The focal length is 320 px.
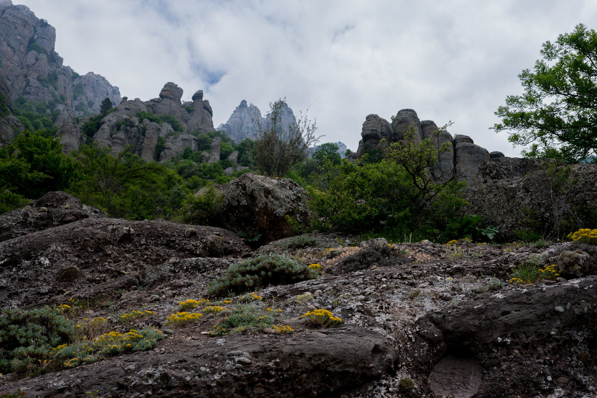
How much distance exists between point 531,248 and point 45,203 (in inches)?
463

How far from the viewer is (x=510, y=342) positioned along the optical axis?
2.70 meters

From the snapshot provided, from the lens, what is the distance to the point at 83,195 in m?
13.3

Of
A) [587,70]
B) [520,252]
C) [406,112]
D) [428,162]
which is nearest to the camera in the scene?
[520,252]

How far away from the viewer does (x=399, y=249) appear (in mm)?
5879

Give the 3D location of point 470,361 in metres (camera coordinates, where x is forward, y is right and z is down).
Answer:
(2.82, 1.52, 1.44)

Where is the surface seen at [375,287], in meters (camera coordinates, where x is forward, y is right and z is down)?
(4.10, 0.99, 1.14)

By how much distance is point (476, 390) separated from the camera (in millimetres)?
2453

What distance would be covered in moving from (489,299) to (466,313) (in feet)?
0.93

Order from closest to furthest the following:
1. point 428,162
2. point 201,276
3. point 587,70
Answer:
point 201,276 < point 428,162 < point 587,70

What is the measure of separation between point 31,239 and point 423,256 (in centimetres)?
811

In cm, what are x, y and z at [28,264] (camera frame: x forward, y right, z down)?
(641, -544, 132)

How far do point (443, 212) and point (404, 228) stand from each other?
1.09 meters

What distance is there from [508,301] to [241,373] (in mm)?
2516

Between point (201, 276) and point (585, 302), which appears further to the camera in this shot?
point (201, 276)

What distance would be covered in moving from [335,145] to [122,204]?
36.2m

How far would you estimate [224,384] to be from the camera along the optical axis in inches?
86.2

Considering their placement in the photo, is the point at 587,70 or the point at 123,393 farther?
the point at 587,70

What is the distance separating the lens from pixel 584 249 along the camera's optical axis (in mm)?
3746

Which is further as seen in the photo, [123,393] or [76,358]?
[76,358]

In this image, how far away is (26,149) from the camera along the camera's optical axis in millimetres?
13336

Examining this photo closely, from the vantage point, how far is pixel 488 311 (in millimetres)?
2994

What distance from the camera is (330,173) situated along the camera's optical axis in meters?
9.91
